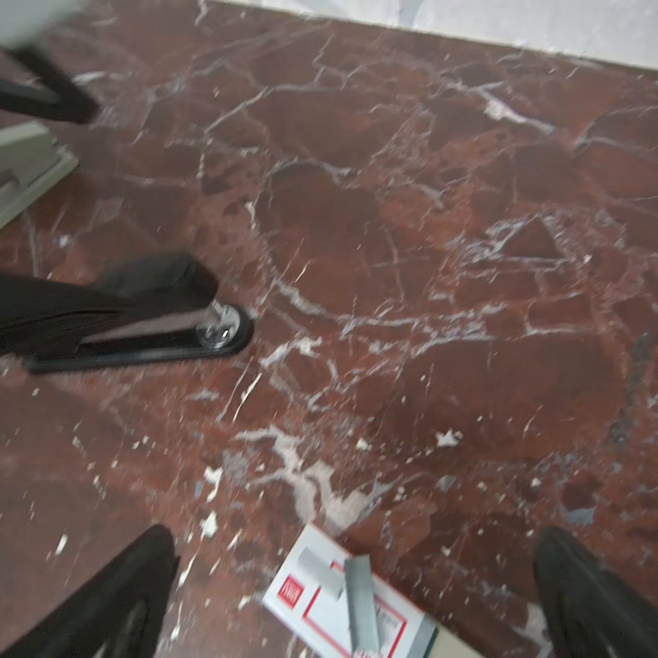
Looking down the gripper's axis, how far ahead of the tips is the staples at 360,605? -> about 4.1 centimetres
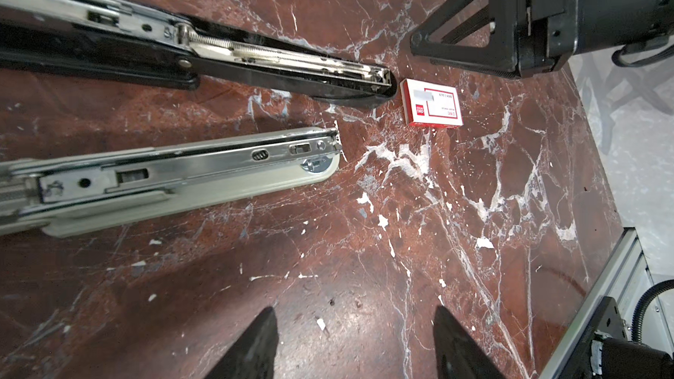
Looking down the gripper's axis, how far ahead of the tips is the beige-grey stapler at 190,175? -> about 5.2 centimetres
